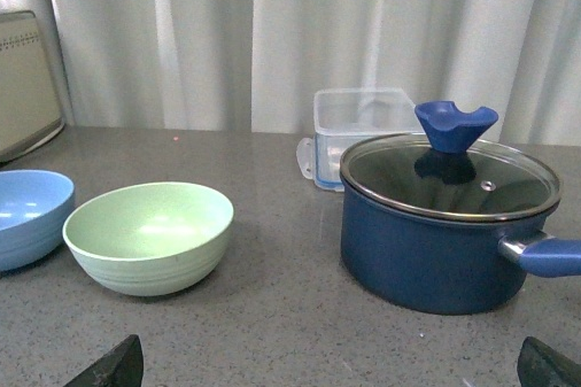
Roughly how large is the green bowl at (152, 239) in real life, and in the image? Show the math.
True size ≈ 12.3 cm
Opposite edges: (64, 239), (229, 239)
Apparent size = 229 - 64 = 165 px
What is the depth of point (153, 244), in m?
0.419
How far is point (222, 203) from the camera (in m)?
0.392
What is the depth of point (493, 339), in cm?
32.1
